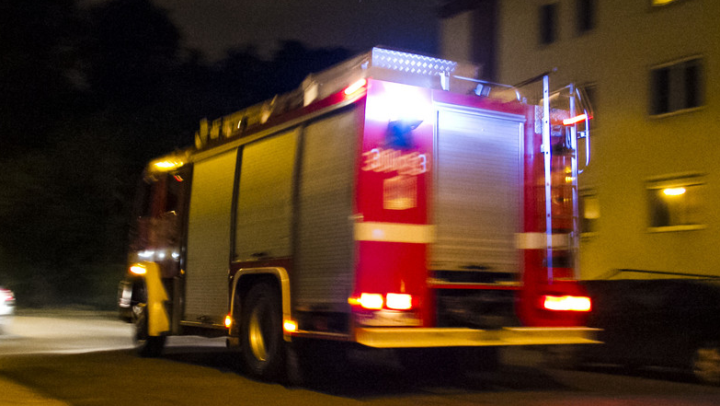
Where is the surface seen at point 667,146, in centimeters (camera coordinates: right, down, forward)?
(673, -123, 2084)

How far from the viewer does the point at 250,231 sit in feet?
37.8

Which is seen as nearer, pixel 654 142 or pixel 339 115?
pixel 339 115

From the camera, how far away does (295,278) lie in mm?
10255

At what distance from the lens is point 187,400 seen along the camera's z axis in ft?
32.1

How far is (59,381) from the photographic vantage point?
450 inches

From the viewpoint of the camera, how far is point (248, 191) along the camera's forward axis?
38.5 feet

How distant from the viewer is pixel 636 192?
2168 centimetres

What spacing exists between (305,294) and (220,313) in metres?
2.59

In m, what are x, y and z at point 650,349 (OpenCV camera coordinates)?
(3.68, 1.85, 12.11)

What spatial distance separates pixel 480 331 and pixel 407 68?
9.03 ft

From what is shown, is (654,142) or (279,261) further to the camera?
(654,142)

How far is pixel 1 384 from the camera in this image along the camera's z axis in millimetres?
10747

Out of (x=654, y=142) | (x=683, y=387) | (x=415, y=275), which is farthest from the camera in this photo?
(x=654, y=142)

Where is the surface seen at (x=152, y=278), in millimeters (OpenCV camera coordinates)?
(-3064, 1110, 14301)

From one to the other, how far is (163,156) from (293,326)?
551cm

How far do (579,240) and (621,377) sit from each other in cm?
330

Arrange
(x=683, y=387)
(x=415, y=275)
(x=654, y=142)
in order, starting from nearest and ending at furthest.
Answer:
(x=415, y=275) < (x=683, y=387) < (x=654, y=142)

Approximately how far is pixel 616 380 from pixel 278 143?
5.25 meters

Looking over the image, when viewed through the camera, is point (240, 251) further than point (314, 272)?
Yes

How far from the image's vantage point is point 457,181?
9763mm

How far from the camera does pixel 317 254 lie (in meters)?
9.83

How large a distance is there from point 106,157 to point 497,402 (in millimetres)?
24476
